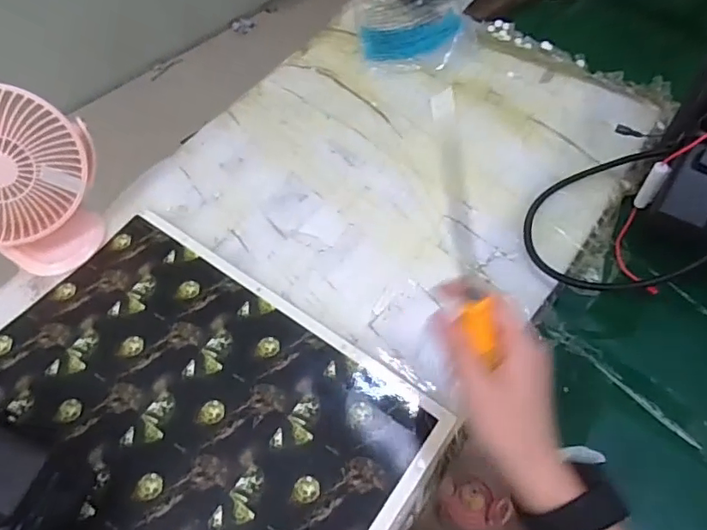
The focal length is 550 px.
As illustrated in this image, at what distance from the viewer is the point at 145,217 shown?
1.894 feet

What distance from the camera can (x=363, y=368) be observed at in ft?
1.59

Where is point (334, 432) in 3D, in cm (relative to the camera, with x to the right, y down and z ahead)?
(-1.6, 13.8, 45.4)

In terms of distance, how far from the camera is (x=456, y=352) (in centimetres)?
37.4

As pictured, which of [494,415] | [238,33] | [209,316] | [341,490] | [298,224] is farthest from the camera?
[238,33]

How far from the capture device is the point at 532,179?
58.0 centimetres

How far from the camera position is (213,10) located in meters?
2.03

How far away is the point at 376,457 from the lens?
1.454 ft

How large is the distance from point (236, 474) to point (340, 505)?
0.09m

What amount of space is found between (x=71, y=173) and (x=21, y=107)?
7.2cm

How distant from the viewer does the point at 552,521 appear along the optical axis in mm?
356

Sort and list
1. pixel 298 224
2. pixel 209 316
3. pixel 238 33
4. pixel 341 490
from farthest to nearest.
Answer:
pixel 238 33 > pixel 298 224 > pixel 209 316 > pixel 341 490

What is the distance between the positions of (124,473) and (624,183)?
0.55m

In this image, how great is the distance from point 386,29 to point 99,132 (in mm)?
1285

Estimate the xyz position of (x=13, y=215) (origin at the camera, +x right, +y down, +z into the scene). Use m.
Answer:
(-0.322, -0.047, 0.507)

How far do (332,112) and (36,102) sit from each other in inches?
12.32

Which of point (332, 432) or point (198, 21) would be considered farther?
point (198, 21)

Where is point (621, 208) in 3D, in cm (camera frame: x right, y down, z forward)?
(27.8, -5.9, 57.4)

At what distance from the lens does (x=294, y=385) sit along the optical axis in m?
0.47

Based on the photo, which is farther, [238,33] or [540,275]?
[238,33]

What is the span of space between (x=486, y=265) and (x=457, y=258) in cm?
2.8

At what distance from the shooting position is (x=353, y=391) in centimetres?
47.2
